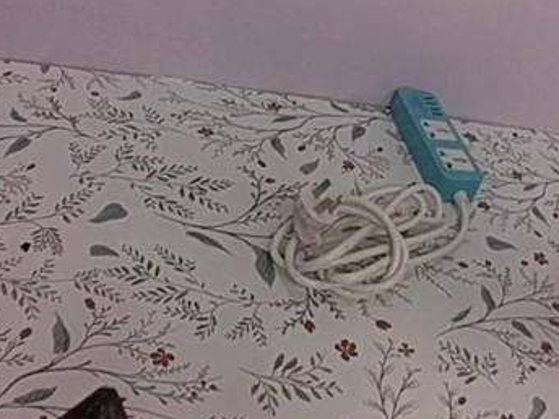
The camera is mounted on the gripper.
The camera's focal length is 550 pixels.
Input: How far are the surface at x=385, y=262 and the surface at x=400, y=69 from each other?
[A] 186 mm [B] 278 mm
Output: B
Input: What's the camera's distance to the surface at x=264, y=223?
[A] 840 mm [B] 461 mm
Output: B
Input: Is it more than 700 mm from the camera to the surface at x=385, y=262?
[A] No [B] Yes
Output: A
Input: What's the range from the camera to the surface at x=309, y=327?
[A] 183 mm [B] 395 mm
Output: B
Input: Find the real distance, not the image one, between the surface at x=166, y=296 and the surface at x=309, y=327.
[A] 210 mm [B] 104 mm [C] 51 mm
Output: B
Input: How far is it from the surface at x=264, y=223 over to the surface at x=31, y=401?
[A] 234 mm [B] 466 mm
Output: A
